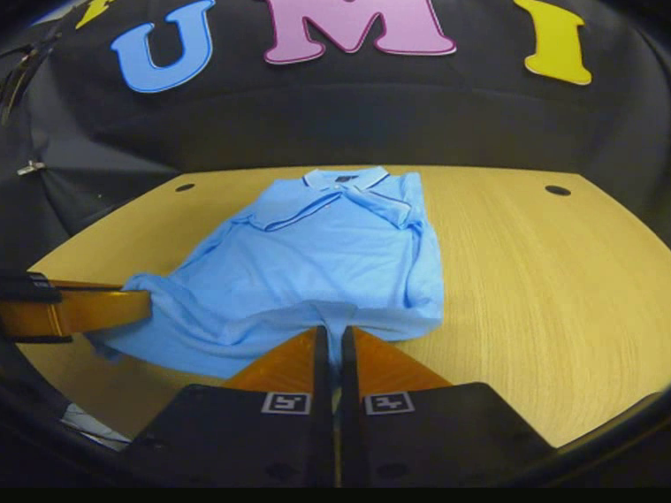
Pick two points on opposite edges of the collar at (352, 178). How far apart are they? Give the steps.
Physical span ~ 16.9 cm
Edge pixels: (302, 181), (384, 177)
Span in pixels = sqrt((384 - 302)**2 + (181 - 177)**2) = 82 px
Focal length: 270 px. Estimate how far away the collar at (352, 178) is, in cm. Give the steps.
Depth = focal length * physical span / span in pixels = 270 * 16.9 / 82 = 55.6 cm
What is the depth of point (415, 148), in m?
0.580
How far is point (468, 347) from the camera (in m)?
0.185
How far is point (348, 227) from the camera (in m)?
0.374
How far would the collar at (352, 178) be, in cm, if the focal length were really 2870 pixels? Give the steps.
Depth = focal length * physical span / span in pixels = 2870 * 16.9 / 82 = 591.5 cm
